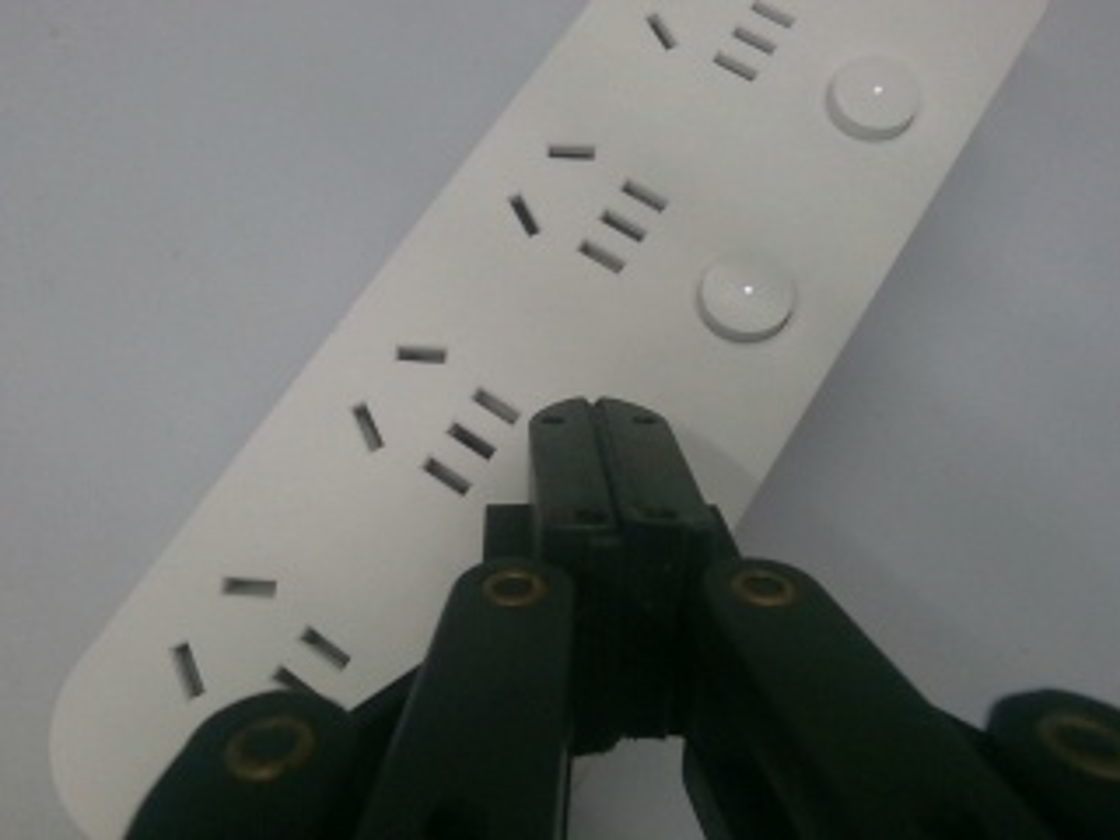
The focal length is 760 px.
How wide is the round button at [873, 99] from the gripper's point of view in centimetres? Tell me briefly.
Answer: 1.4 cm
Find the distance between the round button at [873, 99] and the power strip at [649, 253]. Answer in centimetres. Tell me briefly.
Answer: Close to 4.4 cm.
